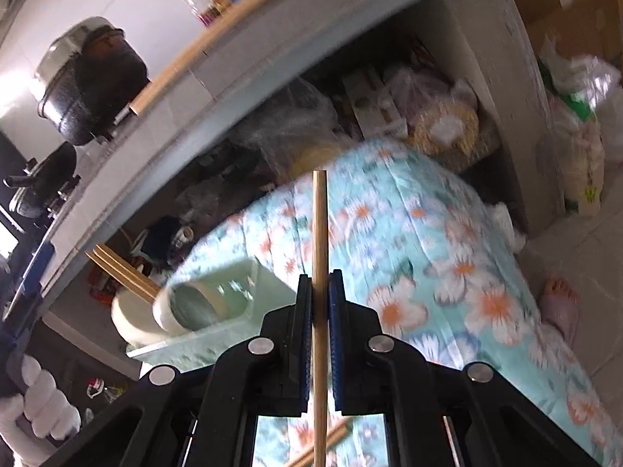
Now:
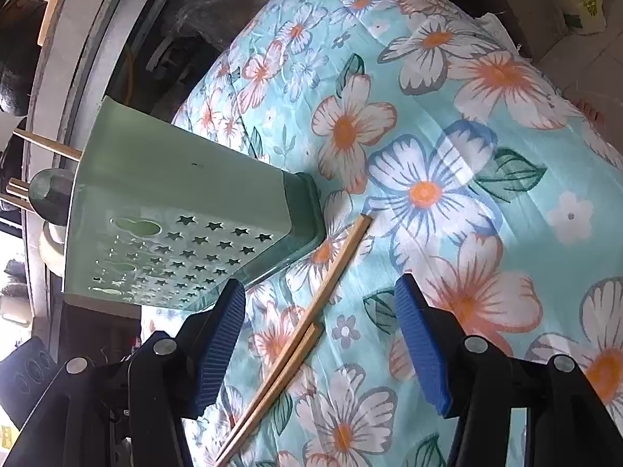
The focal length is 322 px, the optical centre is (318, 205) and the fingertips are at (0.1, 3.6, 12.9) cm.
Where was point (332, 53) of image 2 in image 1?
[391, 251]
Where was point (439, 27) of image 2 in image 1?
[467, 258]
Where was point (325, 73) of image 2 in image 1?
[383, 265]
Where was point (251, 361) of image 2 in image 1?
[281, 443]
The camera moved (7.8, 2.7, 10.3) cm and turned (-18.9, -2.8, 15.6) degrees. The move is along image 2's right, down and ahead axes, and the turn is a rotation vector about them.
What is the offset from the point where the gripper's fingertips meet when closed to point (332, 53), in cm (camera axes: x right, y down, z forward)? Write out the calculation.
In image 1: (391, 251)
Lens distortion: noticeable, but triangulation still works here
Without the rotation = (391, 251) rotated by (18.9, 2.8, -15.6) degrees = (404, 120)
Parallax in x = 404 - 332 = 72 px
Pixels from centre = 404 - 318 = 86 px
Depth = (focal length · move right - pixels from centre · move ahead) / parallax = (322 · 7.8 - 86 · 10.3) / 72 = (2511.6 - 885.8) / 72 = 1625.8 / 72 = 22.6 cm
Right of the camera ≈ 1.1 cm
Down from the camera ≈ -11.6 cm
From the fingertips = (right, down, depth) - fingertips = (1.1, -11.6, 22.6) - (0.1, 3.6, 12.9) = (1.0, -15.2, 9.7) cm
If I closed now, would that point be between the fingertips? no
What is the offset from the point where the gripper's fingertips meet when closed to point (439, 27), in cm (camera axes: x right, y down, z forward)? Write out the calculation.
In image 1: (467, 258)
Lens distortion: too large to triangulate
Depth ≈ 16.3 cm
Right of the camera ≈ 7.4 cm
Down from the camera ≈ -10.8 cm
From the fingertips = (right, down, depth) - fingertips = (7.4, -10.8, 16.3) - (0.1, 3.6, 12.9) = (7.3, -14.4, 3.4) cm
If I closed now, would that point be between the fingertips? no
